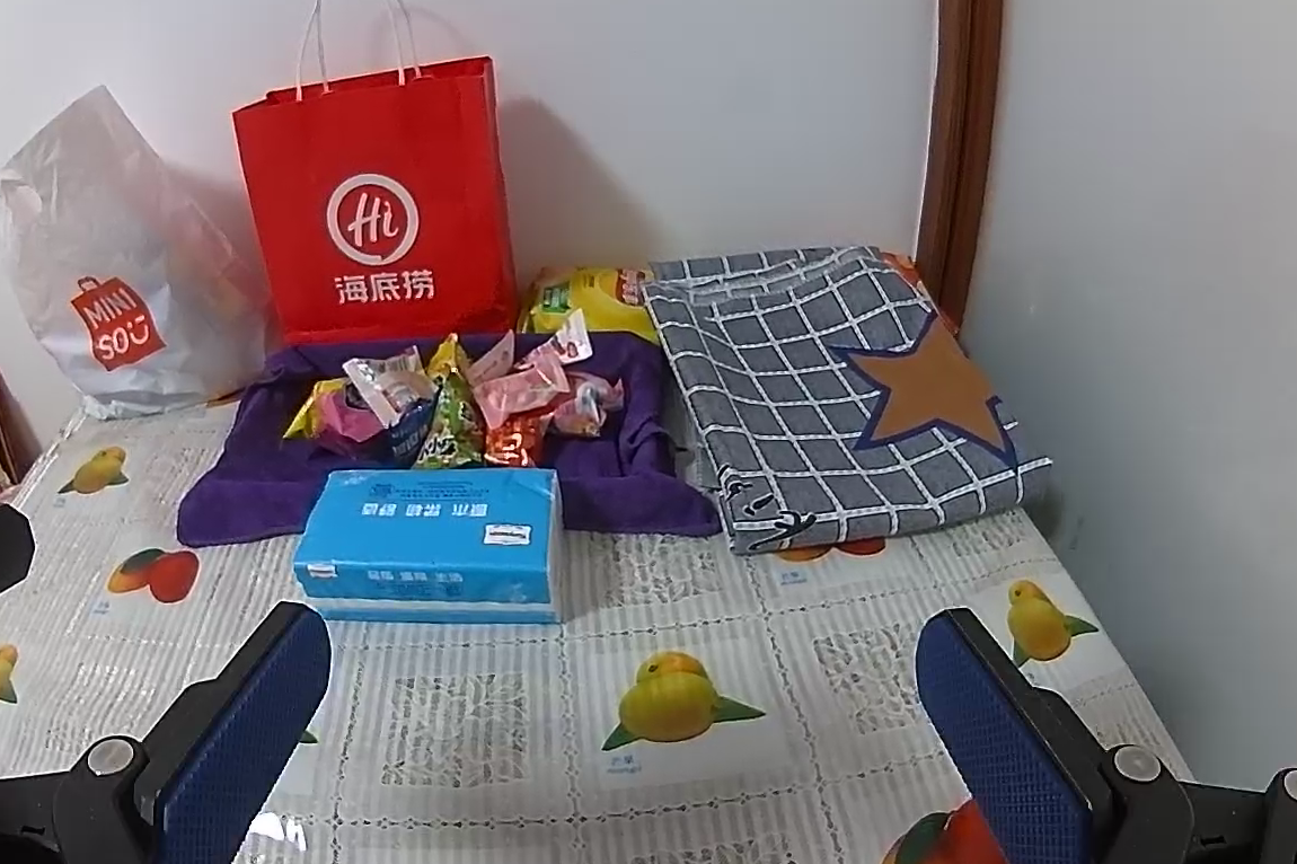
The blue tissue pack sits, compared with the folded grey checked cloth near (837, 389), to the left in the photo.
direction to move the white Miniso plastic bag near (104, 276) to reach the blue tissue pack, left or right: right
In this photo, the way the folded grey checked cloth near (837, 389) must go, left or right, to reach the purple towel near (228, 479) is left.
To reach the white Miniso plastic bag near (104, 276), the red paper bag near (375, 197) would have to move horizontally in the image, toward the left.
Relative to the blue tissue pack, the folded grey checked cloth near (837, 389) in camera depth is farther.
For the purple towel near (228, 479) versus the red paper bag near (375, 197) in the camera frame, the vertical direction is down.
